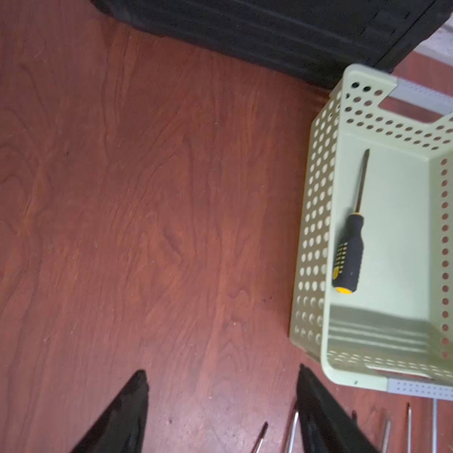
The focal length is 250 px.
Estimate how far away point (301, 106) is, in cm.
35.0
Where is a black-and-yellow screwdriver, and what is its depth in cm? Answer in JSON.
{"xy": [350, 251], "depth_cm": 30.2}
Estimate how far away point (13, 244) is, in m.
0.26
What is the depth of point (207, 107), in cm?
32.4
